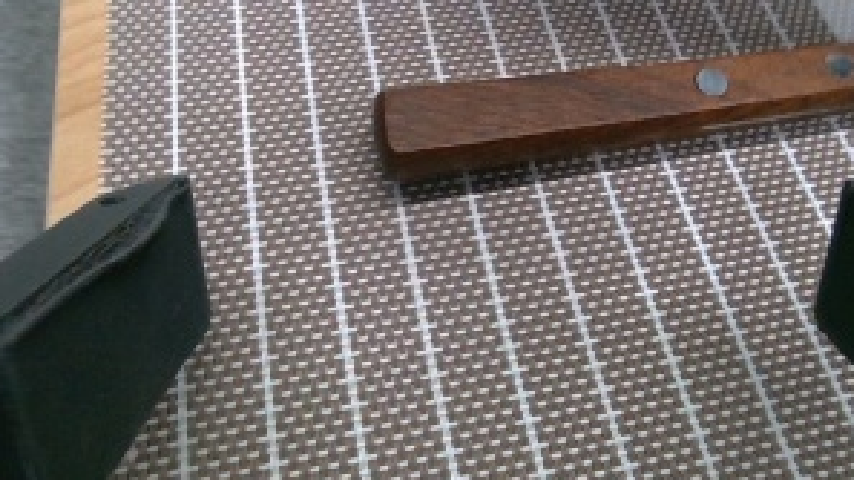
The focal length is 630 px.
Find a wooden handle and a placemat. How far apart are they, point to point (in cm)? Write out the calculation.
Wooden handle: at (461, 127), depth ≈ 10.9 cm
Placemat: at (516, 363), depth ≈ 10.0 cm
Difference across the image ≈ 4.0 cm
Depth difference = 10.9 − 10.0 = 0.9 cm
Distance = √(difference across the image² + depth difference²) = √(4.0² + 0.9²) = 4.1 cm
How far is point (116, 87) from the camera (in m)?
0.119
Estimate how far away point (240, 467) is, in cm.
9.1
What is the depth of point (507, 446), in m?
0.094
